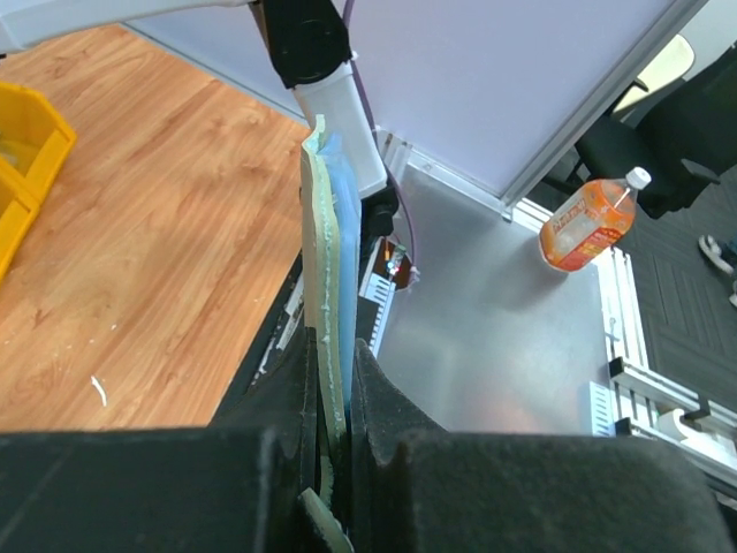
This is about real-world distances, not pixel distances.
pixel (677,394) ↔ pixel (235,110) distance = 0.83 meters
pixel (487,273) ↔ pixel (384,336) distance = 0.25 meters
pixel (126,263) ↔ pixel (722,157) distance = 2.36 meters
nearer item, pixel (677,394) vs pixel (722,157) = pixel (677,394)
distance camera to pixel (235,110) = 0.79 meters
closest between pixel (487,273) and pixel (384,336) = pixel (384,336)
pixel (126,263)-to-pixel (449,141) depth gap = 0.35 meters
